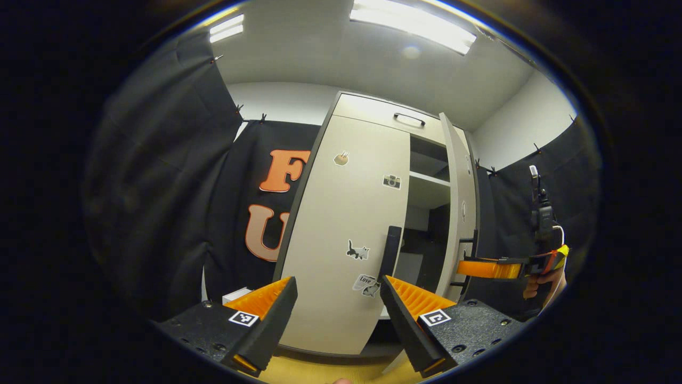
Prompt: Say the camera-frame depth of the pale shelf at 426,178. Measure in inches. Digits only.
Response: 16.9

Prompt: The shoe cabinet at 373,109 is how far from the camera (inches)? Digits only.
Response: 19.7

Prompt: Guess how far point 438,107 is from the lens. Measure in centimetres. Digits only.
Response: 175.5

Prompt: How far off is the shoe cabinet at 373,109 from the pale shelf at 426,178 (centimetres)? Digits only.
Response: 31.2

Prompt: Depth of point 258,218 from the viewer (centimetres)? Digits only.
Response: 79.5

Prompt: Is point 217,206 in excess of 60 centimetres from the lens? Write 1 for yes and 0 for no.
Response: 1

